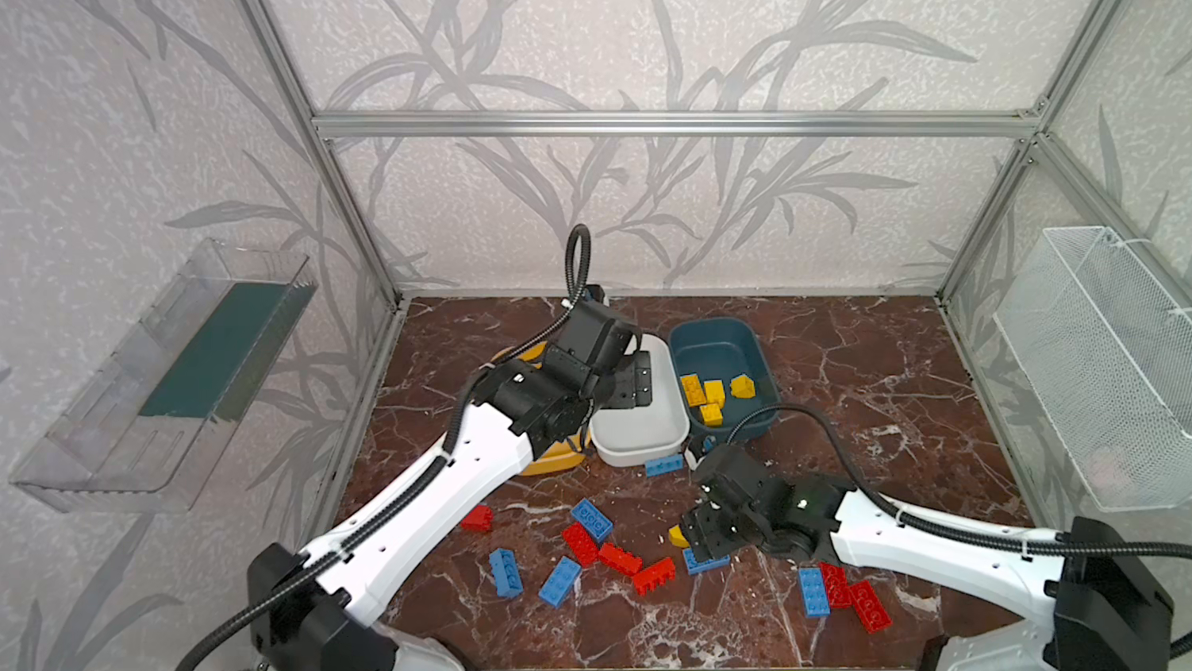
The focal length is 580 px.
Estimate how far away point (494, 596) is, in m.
0.835
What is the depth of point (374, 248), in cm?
114.9
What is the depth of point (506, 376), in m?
0.528
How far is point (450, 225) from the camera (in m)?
1.142
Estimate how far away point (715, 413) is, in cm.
99.8
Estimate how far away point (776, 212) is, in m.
1.128
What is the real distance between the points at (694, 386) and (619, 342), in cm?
50.1
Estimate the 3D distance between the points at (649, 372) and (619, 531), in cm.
33.6
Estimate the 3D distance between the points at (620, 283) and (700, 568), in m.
0.603
